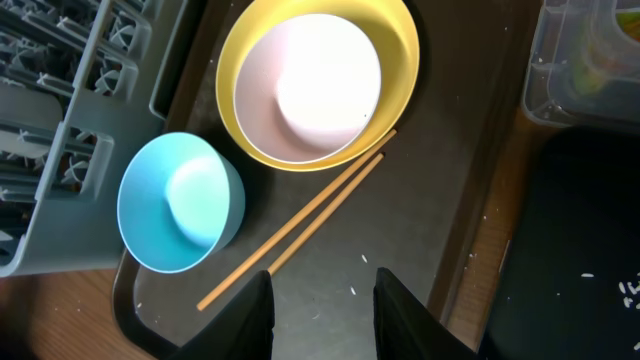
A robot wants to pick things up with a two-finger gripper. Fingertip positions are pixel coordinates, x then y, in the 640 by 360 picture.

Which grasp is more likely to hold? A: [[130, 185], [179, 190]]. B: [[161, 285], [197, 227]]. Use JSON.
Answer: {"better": "B", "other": "blocked"}

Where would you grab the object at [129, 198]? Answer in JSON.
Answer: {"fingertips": [[163, 277], [180, 223]]}

